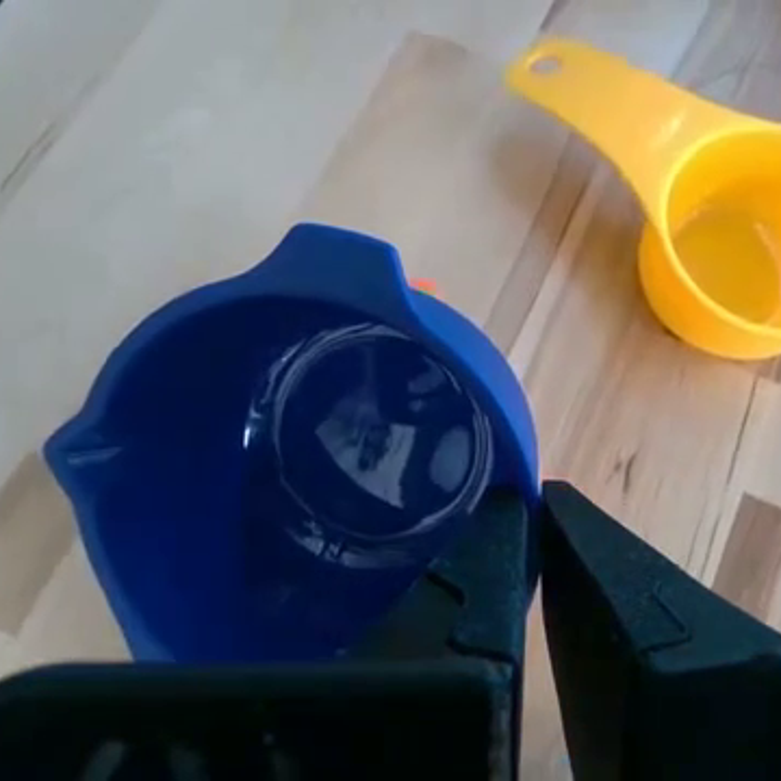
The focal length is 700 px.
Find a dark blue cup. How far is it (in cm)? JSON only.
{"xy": [287, 445], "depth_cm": 13.9}
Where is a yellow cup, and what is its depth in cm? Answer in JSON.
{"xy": [764, 267], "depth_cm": 24.3}
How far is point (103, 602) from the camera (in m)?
0.205
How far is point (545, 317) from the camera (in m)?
0.240
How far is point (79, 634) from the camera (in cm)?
20.2
